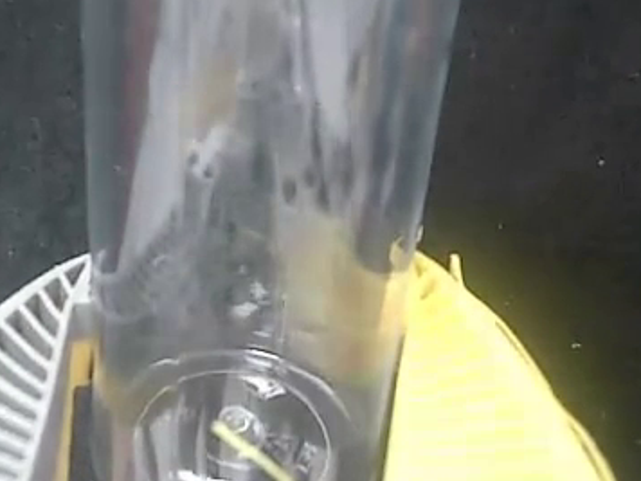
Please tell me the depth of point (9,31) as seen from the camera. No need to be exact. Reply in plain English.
About 7 inches.

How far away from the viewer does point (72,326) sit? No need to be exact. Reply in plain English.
4 inches or so.

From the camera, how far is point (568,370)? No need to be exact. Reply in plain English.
It's about 7 inches away.

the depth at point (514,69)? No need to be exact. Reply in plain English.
I'd say 7 inches.

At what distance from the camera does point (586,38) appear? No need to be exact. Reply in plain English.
The depth is 7 inches.

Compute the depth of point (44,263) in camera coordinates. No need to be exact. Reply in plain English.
Estimated at 7 inches.

